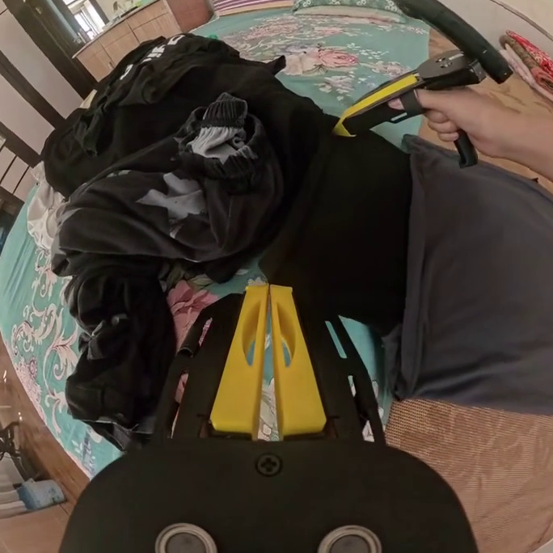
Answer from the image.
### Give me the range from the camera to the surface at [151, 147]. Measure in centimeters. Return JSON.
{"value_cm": 24.1}

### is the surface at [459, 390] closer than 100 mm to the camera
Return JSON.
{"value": false}

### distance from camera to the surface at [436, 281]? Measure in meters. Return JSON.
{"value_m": 0.200}

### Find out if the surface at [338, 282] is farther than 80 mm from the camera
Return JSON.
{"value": true}

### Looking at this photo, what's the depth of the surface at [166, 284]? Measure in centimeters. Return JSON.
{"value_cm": 25.0}

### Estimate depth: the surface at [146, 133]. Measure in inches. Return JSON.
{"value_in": 10.7}

